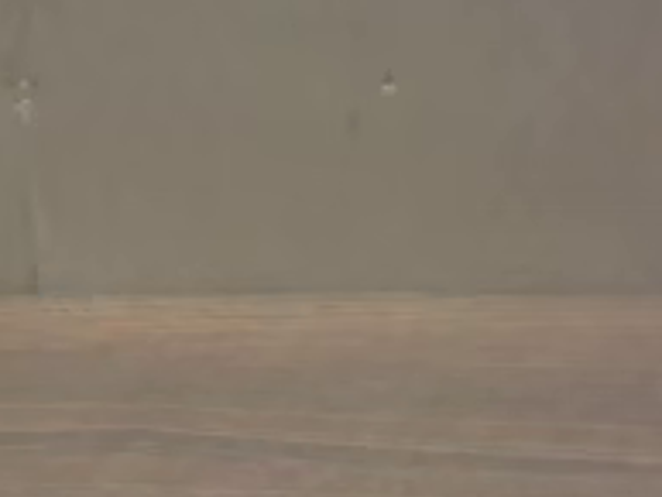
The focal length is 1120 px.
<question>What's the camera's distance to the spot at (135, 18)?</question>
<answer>23.1 in.</answer>
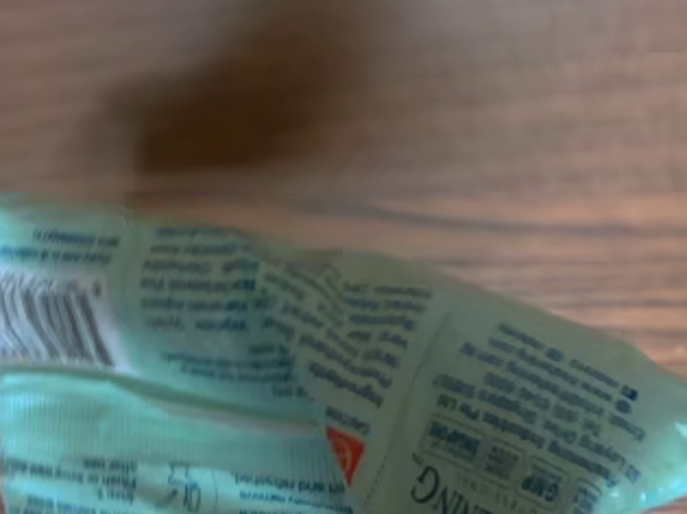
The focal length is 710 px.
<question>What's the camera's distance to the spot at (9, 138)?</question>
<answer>7.3 in.</answer>
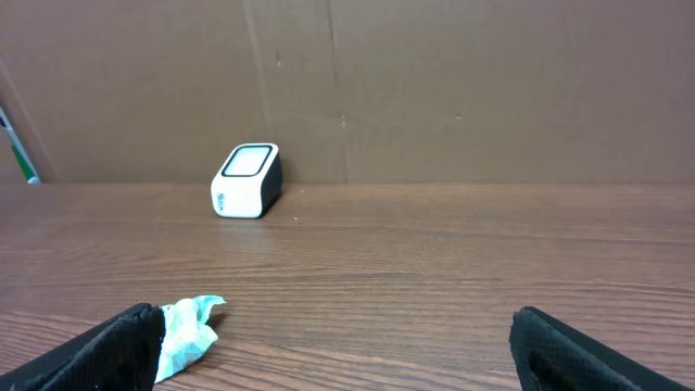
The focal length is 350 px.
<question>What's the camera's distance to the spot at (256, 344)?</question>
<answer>13.0 in.</answer>
